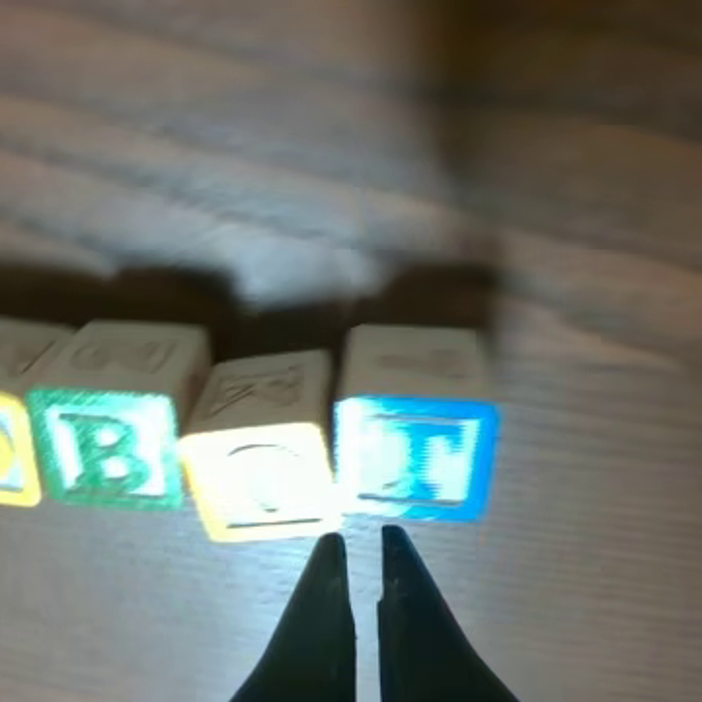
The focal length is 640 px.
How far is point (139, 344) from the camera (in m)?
0.141
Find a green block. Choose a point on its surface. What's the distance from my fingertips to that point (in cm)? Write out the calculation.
Where the fingertips would meet: at (343, 580), depth: about 9.5 cm
Green block: at (106, 431), depth: about 12.8 cm
Forward = object depth - fingertip depth = 12.8 - 9.5 = 3.3 cm
Right of the fingertips: about -4.8 cm
Down from the fingertips: about -1.8 cm
Distance = sqrt(forward^2 + right^2 + down^2) = sqrt(3.3^2 + (-4.8)^2 + (-1.8)^2) = 6.1 cm
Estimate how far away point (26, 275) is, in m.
0.146
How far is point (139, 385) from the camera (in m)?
0.127
